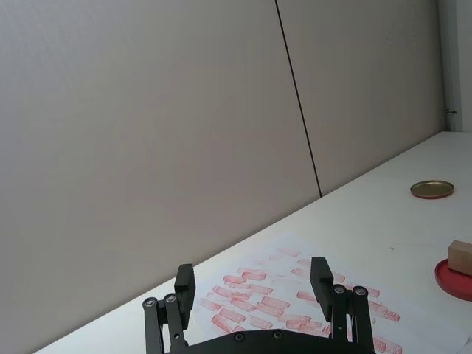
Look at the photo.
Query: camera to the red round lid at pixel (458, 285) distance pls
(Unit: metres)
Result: 0.302 meters.
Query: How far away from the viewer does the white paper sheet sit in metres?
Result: 0.379 meters.
